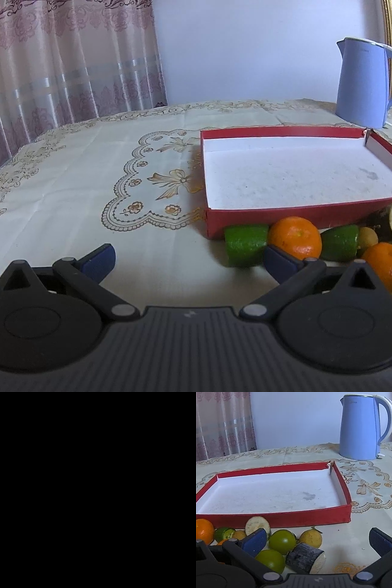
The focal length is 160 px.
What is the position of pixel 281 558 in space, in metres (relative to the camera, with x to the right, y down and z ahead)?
(-0.016, 0.076, 0.167)

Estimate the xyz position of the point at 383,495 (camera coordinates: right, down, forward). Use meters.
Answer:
(0.187, 0.013, 0.294)

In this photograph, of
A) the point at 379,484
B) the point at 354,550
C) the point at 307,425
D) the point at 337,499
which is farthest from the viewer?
the point at 307,425

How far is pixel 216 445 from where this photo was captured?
1075mm

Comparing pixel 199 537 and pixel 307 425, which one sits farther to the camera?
pixel 307 425

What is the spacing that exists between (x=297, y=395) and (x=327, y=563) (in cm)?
121.3

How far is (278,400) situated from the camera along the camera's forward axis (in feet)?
3.776

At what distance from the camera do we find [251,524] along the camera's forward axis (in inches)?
8.48

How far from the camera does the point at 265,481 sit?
40.4cm

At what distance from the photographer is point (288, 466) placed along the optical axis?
0.402 m

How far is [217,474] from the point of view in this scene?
1.316ft

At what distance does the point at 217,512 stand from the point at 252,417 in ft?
4.148

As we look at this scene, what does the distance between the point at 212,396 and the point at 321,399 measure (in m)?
0.822

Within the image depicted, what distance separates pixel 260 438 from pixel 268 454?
2.785ft

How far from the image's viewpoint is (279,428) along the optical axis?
1272mm

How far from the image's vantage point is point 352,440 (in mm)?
493

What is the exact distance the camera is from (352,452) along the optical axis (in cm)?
50.7

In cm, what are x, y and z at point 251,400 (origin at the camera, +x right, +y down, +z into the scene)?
(-41.2, -80.2, 124.6)

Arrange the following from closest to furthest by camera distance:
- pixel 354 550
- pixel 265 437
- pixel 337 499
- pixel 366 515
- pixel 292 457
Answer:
pixel 354 550 → pixel 366 515 → pixel 337 499 → pixel 292 457 → pixel 265 437

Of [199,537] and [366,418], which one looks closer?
[199,537]

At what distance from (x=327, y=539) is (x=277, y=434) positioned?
1233mm

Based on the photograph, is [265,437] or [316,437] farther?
[265,437]

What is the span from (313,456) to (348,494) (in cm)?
34.3
